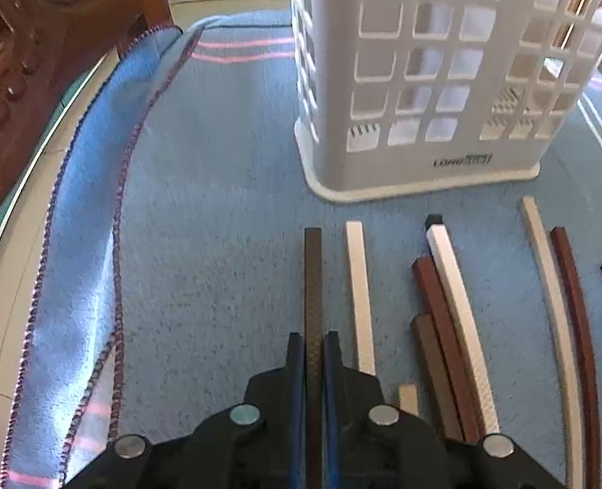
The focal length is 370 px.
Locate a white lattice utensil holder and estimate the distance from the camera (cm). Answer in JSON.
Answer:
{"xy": [448, 47], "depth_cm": 10.2}

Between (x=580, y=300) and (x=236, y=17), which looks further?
(x=236, y=17)

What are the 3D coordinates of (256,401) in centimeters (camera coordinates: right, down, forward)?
(-1.1, 3.9, 8.5)

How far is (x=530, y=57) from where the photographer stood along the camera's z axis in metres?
0.106

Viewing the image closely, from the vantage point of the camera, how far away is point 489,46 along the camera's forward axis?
0.102m

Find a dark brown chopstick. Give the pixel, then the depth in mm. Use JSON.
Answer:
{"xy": [313, 275], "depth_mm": 144}

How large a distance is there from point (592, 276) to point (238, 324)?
17.1 cm

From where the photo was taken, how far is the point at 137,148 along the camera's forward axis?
159 mm

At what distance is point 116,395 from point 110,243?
0.061m

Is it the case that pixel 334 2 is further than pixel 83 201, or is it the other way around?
pixel 83 201

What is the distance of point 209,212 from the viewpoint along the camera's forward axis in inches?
6.08

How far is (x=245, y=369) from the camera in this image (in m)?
0.124

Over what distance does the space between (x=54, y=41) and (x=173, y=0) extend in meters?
1.449

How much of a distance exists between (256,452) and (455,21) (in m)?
0.130

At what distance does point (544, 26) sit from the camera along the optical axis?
0.304 feet

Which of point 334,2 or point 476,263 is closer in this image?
point 334,2

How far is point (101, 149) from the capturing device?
154mm

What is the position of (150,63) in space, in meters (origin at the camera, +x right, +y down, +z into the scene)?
(-0.089, -0.106, 0.185)

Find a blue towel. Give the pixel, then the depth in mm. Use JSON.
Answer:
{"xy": [219, 239], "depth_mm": 149}

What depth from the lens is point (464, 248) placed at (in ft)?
0.502
